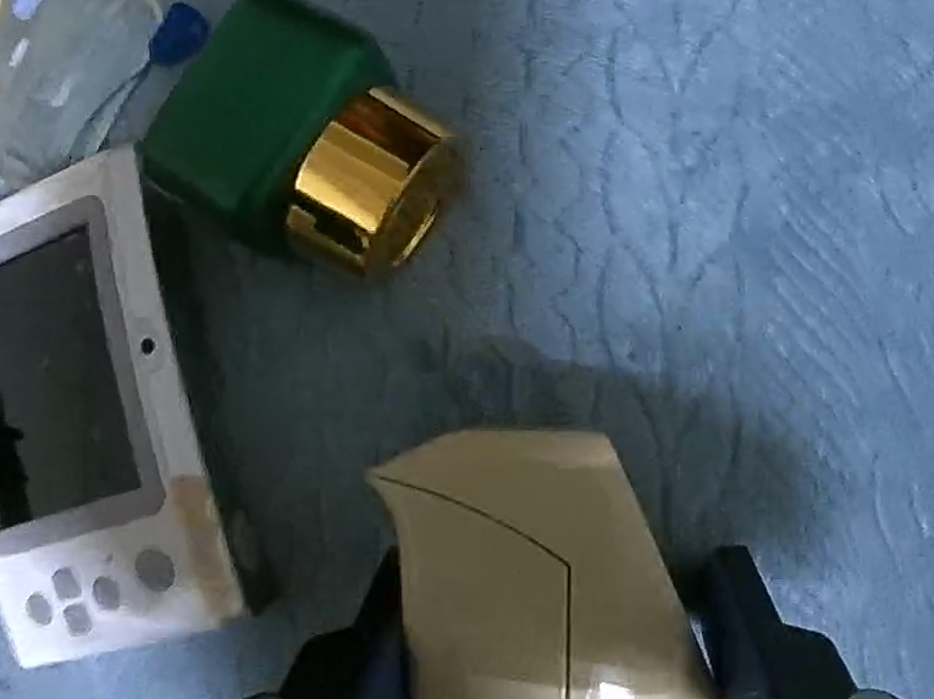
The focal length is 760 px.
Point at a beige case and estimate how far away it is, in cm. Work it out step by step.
Position in the image: (554, 660)
Opposite edges: (408, 645), (678, 601)
Size in pixels = √((678 - 408)² + (645 - 601)²) = 274 px
Actual size ≈ 3.8 cm
Distance from the camera = focal length × actual size / size in pixels = 760 × 3.8 / 274 = 10.5 cm
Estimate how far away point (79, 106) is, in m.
0.129
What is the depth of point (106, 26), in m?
0.131
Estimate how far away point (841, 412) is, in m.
0.121
